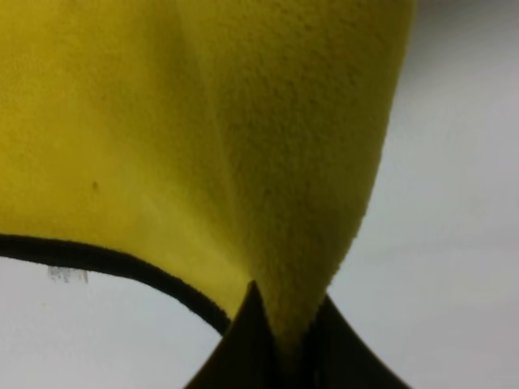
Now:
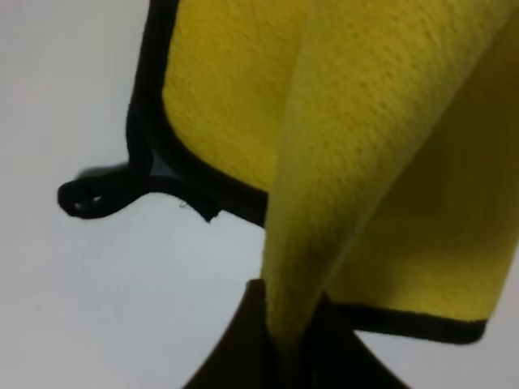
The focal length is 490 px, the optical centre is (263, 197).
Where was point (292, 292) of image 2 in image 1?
moved
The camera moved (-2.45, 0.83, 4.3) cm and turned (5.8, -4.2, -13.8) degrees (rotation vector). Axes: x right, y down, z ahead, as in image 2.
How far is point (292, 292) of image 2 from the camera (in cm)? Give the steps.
Same point in image 1: it moved, so can't triangulate
Depth ≈ 10.5 cm
